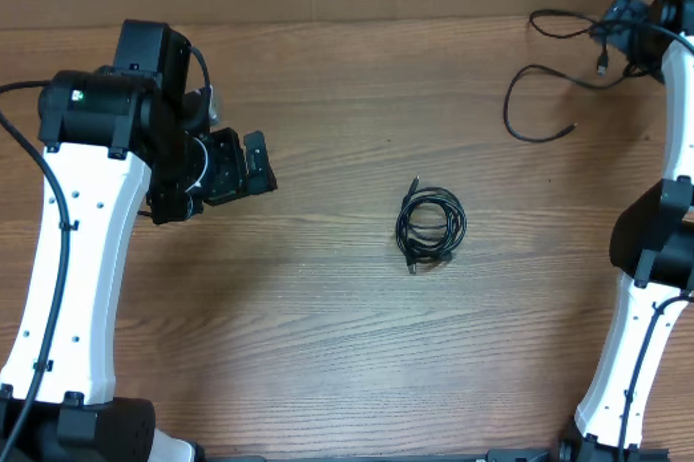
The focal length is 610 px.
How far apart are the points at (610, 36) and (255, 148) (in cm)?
52.9
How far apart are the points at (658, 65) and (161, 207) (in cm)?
67.6
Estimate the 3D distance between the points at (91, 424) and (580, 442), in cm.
53.5
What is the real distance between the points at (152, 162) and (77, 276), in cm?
10.8
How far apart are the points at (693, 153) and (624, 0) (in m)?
0.345
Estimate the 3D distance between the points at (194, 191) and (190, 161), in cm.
4.3
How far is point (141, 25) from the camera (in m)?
0.510
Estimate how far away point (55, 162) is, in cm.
42.6
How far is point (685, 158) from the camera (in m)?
0.587
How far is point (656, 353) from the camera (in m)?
0.648
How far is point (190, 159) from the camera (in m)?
0.556
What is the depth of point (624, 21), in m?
0.817
